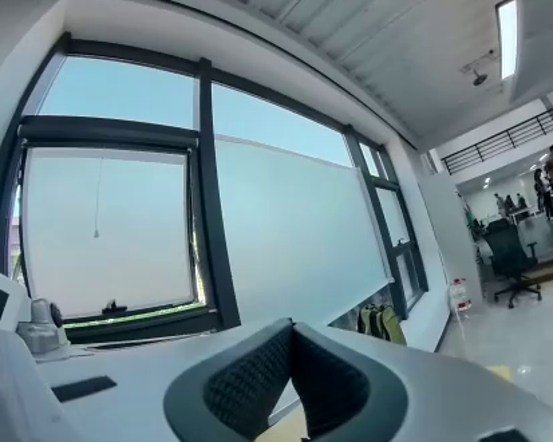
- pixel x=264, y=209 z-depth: 119.2 cm.
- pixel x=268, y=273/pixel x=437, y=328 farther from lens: Pixel x=437, y=328.
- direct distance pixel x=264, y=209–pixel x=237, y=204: 17.1 cm.
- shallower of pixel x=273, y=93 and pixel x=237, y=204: Pixel x=237, y=204.
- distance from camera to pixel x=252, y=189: 118.4 cm.
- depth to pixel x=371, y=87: 193.3 cm.
